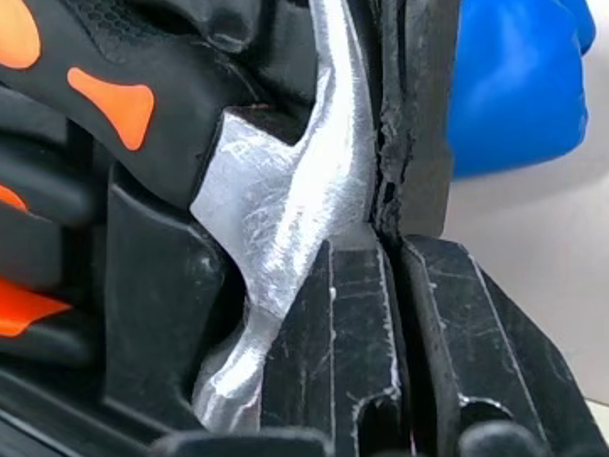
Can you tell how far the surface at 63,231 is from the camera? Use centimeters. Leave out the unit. 16.2
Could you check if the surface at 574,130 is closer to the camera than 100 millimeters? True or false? False
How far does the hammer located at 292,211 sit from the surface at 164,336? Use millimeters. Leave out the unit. 53
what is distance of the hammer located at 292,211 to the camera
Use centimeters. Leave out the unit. 11.8
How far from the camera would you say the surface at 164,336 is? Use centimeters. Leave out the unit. 15.2
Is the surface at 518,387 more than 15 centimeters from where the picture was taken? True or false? False
